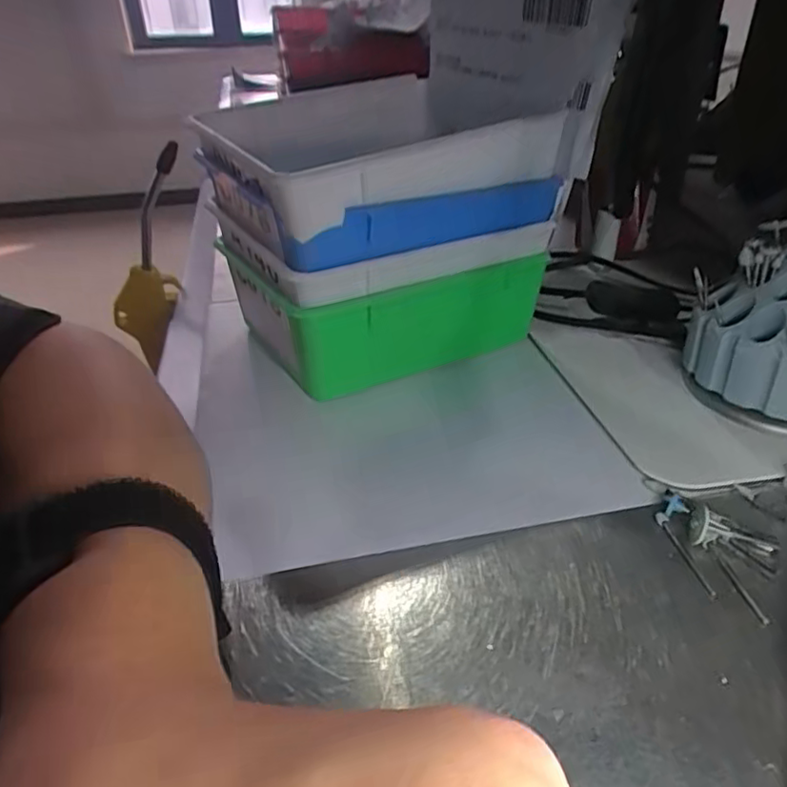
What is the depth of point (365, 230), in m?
0.32
